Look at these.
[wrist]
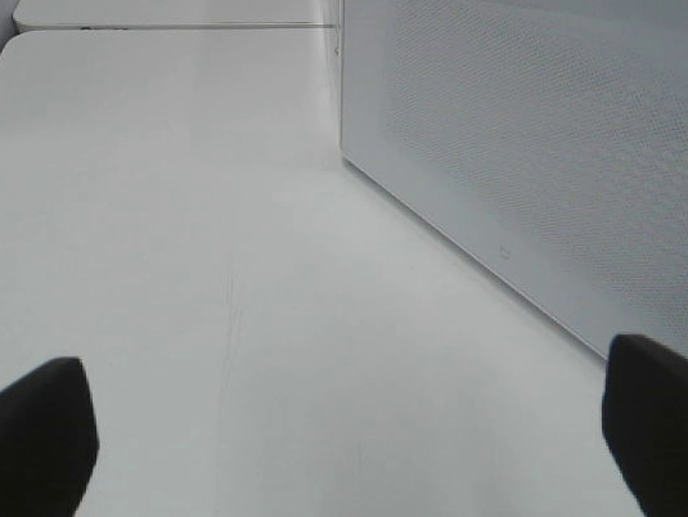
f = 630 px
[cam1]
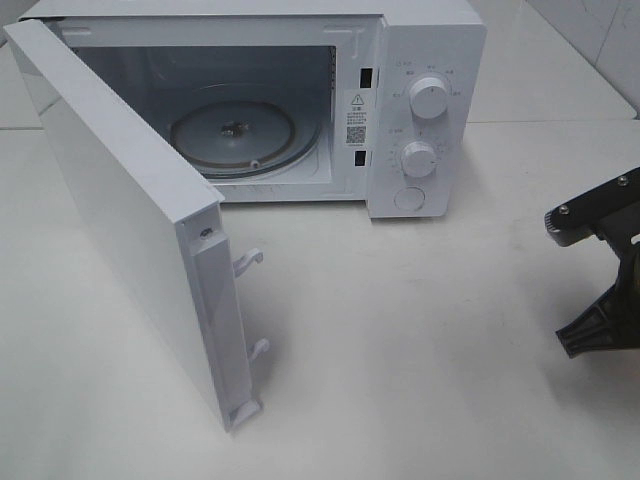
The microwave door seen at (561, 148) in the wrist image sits 353 mm from the camera.
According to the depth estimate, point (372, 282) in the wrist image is 470 mm from the camera.
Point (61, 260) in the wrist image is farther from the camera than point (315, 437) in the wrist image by 88 mm.
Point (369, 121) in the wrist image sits 482 mm from the camera.
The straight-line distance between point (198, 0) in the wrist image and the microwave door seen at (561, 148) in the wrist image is 527 mm.
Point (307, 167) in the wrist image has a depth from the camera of 549 mm.
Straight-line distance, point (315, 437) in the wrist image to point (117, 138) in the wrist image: 338 mm.
